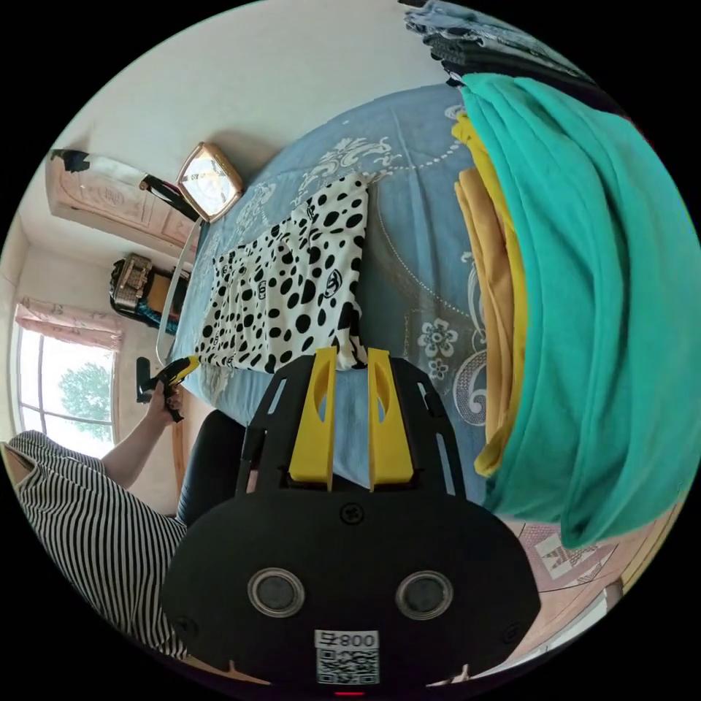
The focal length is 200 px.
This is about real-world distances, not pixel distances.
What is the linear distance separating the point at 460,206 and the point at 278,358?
1.162 ft

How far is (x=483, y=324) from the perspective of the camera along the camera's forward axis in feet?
0.624

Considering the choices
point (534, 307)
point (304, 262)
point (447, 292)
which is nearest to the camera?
point (534, 307)

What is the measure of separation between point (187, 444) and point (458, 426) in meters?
3.869

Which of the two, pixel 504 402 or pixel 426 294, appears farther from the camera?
pixel 426 294

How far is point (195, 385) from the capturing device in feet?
2.004

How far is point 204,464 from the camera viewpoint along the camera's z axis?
0.386m

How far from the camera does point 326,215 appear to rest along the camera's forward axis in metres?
0.320

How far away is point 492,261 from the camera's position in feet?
0.539

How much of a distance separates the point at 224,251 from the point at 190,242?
1.971 feet

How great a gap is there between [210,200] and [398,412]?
4.710 feet

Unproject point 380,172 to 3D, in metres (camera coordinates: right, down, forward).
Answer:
(0.053, -0.360, 0.305)

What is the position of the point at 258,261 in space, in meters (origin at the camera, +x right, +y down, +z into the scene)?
(-0.238, -0.234, 0.448)

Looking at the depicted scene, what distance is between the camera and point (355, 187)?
11.71 inches

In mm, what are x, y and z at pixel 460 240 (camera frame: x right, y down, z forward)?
(134, -144, 212)

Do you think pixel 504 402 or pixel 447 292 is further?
pixel 447 292

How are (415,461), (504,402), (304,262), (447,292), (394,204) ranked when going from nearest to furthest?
(415,461) → (504,402) → (447,292) → (394,204) → (304,262)

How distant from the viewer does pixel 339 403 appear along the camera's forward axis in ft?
0.870

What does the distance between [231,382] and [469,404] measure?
483mm

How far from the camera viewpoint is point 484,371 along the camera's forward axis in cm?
18.3

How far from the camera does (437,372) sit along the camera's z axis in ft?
0.683

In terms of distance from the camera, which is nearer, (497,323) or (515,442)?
(515,442)

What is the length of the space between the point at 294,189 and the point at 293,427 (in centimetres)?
66.4
